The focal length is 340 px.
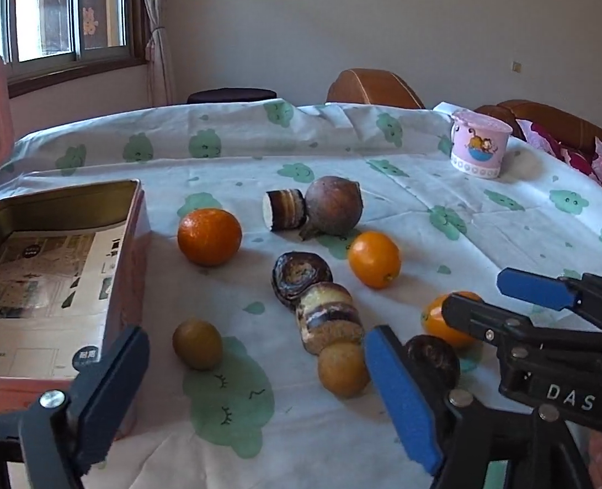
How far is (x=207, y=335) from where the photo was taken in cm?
15.8

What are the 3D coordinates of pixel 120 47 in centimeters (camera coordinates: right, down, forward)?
(-114.7, -131.6, 170.6)

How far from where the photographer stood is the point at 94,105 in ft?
4.823

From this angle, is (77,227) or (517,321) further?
(77,227)

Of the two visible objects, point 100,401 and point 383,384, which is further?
point 383,384

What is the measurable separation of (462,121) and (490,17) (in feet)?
8.597

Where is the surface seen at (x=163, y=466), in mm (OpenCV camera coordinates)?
(-55, 96, 112)

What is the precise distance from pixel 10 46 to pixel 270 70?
1.835 metres

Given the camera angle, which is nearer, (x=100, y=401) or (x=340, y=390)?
(x=100, y=401)

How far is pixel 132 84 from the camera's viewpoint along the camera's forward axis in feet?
6.012

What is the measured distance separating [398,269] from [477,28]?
9.395ft

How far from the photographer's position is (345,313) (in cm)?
16.5

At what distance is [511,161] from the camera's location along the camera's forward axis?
474mm

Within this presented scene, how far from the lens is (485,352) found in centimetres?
18.0

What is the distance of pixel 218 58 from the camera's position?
222.5 cm

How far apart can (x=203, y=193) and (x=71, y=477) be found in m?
0.302

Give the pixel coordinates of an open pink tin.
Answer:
[7, 377]

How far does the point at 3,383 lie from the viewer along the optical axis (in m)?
0.085
